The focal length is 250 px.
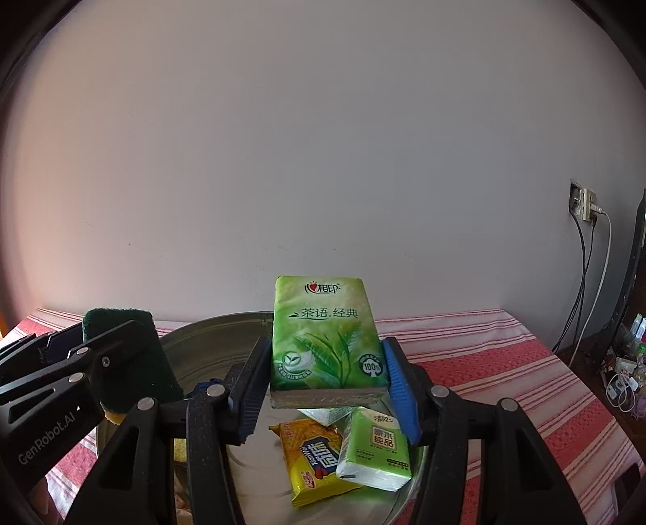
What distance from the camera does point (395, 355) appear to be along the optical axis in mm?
101

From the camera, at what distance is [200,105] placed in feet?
0.879

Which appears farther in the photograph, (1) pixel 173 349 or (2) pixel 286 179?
(2) pixel 286 179

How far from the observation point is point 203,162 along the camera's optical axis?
12.02 inches

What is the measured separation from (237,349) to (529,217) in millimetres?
571

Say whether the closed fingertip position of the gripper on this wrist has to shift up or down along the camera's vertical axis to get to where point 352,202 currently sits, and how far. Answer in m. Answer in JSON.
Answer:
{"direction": "up", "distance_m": 0.143}

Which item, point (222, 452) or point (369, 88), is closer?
point (222, 452)

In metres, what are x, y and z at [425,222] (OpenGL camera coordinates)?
(0.157, 0.084, -0.360)

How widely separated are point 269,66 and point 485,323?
551mm

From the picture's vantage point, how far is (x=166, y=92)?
9.76 inches

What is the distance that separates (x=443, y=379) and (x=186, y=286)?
423 millimetres

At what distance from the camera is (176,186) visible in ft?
1.039

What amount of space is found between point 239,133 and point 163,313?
34.9cm

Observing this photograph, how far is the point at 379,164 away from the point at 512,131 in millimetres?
286

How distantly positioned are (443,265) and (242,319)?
327 millimetres

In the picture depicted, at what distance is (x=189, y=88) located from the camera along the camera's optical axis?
253mm

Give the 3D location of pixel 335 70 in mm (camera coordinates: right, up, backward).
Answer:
(14, 289, -260)

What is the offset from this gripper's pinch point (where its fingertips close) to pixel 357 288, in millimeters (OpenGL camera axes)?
(17, 30, -7)

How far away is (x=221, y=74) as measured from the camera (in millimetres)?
249

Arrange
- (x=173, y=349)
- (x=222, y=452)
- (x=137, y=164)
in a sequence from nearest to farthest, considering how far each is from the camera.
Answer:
1. (x=222, y=452)
2. (x=173, y=349)
3. (x=137, y=164)

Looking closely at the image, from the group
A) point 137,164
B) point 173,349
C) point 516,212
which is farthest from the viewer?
point 516,212

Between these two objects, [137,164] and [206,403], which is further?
[137,164]

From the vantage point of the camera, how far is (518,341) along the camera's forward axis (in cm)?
32.6

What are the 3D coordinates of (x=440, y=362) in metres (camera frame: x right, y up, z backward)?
(0.162, -0.119, -0.308)

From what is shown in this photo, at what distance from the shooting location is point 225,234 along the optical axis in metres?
0.351

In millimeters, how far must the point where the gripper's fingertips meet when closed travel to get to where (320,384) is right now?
33

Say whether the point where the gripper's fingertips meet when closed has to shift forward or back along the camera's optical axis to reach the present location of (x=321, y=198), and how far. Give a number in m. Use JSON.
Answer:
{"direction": "forward", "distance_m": 0.208}
